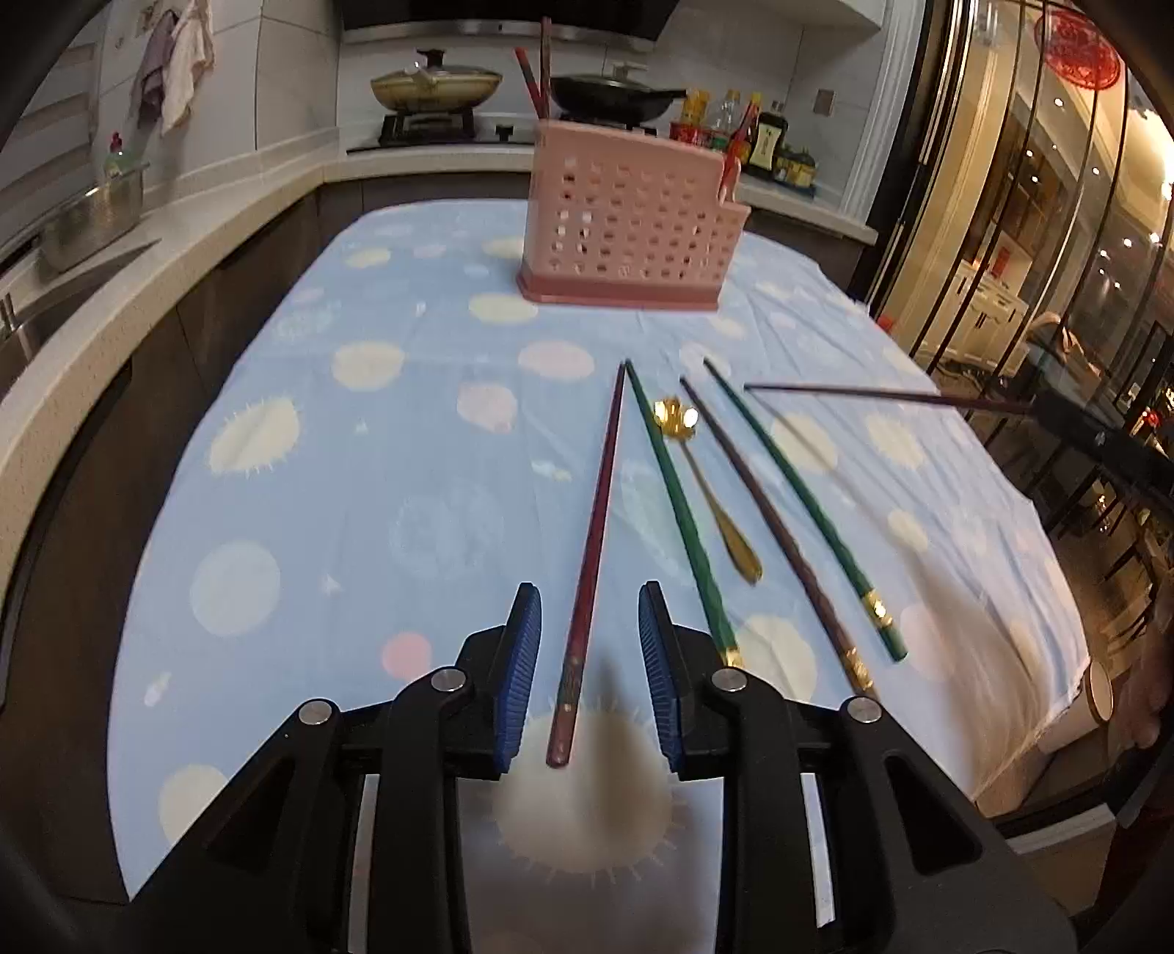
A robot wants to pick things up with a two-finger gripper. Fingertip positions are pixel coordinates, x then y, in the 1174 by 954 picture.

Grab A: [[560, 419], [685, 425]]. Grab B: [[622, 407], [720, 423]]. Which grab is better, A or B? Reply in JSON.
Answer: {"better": "B", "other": "finger_hits_object"}

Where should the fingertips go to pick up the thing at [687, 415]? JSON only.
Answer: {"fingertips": [[624, 411], [718, 424]]}

